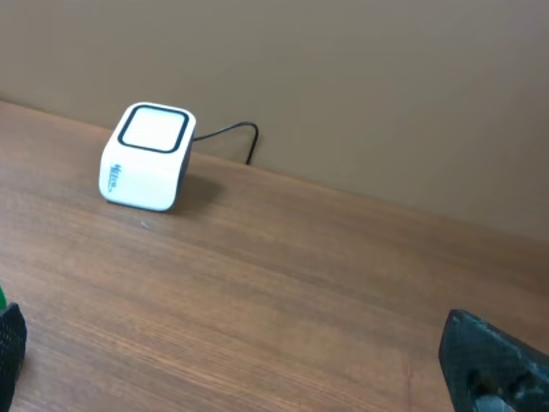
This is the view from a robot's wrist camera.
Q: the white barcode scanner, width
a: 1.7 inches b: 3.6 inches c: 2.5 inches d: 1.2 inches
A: b
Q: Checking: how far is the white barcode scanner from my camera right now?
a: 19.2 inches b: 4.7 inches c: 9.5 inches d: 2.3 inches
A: a
